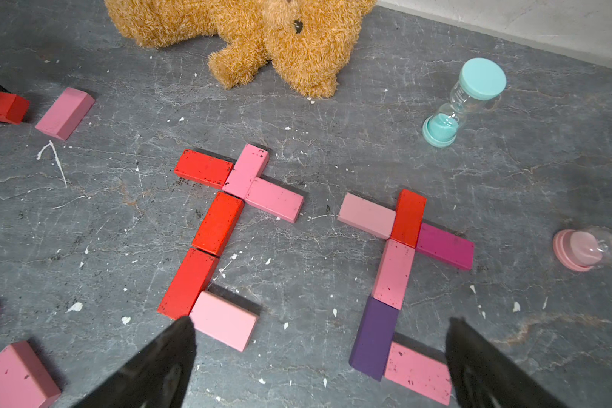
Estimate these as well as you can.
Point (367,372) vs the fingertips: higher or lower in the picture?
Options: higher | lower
lower
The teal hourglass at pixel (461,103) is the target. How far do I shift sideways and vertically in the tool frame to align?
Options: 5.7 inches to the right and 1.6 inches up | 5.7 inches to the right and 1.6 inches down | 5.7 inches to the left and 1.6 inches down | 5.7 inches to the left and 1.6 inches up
5.7 inches to the right and 1.6 inches up
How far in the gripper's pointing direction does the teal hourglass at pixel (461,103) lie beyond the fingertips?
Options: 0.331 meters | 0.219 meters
0.219 meters
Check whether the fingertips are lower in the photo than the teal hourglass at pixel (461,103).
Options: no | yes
yes
